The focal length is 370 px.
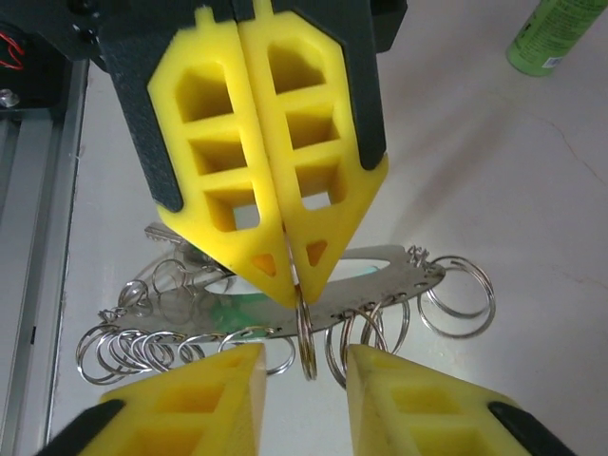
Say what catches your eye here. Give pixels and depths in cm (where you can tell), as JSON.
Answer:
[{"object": "upright green cylinder", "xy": [557, 32], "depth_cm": 33.4}, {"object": "silver key", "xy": [164, 236], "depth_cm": 24.7}, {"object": "small split ring", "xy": [306, 341]}, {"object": "keyring", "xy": [379, 285]}]

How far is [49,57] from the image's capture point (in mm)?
298

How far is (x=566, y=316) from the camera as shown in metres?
0.254

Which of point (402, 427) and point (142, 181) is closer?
point (402, 427)

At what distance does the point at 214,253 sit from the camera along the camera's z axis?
0.271 ft

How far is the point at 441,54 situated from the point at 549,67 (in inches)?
4.17

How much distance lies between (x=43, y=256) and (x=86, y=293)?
0.133 feet

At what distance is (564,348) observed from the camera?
0.243m

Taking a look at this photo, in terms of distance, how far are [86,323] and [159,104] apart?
191 mm

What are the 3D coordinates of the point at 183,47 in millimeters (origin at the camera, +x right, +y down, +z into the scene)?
(-23, -35, 72)

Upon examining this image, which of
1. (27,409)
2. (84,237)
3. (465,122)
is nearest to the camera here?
(27,409)

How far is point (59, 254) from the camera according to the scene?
236mm

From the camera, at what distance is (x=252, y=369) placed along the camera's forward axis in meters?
0.076

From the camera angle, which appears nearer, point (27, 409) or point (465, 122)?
point (27, 409)

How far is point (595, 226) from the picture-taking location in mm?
293

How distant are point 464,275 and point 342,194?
20.6cm

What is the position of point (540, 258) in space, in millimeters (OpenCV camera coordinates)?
(176, 23, 273)

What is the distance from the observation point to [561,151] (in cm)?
32.9
